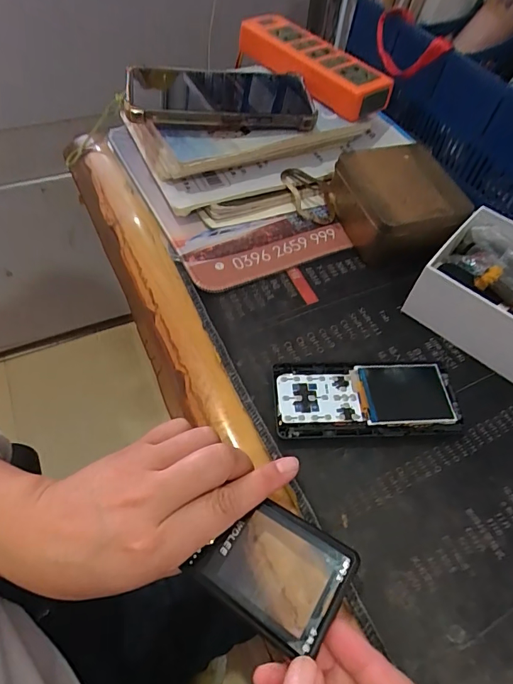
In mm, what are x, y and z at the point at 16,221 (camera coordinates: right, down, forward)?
(-498, -249, 882)

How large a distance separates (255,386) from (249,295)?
0.083 m

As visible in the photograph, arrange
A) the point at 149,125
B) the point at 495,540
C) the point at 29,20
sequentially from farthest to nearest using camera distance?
1. the point at 29,20
2. the point at 149,125
3. the point at 495,540

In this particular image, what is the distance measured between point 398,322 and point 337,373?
0.084 meters

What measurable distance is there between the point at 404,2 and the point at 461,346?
1.262 feet

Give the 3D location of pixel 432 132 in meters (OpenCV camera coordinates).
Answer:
(0.185, -0.220, 0.447)

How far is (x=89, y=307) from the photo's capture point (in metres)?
1.154

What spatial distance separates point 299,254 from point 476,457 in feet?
0.673

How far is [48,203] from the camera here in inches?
34.41

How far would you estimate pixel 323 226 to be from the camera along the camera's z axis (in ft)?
1.279

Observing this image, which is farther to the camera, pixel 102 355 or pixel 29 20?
pixel 102 355

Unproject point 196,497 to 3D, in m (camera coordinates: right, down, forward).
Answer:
(-0.032, 0.083, 0.227)

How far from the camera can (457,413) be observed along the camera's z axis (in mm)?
282

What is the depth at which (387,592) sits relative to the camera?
23.2 centimetres

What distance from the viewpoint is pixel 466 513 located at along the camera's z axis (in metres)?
0.258

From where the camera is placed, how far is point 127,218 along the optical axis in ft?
1.271

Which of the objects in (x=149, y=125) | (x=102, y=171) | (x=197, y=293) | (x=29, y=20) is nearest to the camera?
(x=197, y=293)

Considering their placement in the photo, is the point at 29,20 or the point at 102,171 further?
the point at 29,20

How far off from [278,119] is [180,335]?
0.221 m

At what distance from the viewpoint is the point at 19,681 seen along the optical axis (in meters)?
0.233

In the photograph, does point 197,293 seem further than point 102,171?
No

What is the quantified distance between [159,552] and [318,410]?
127 millimetres

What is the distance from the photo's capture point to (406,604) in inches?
9.03
